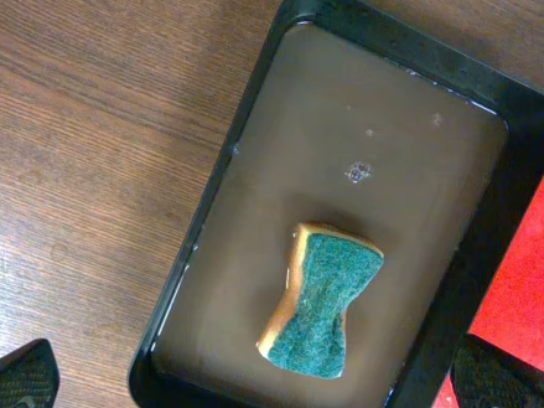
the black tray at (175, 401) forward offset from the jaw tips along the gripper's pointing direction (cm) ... 11.1
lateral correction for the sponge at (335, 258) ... right
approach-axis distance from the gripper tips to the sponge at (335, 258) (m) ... 0.142
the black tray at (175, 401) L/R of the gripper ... left
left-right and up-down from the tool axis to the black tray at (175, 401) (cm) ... left by 5.3, down by 15.1
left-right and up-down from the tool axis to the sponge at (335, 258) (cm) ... right by 4.9, down by 6.1
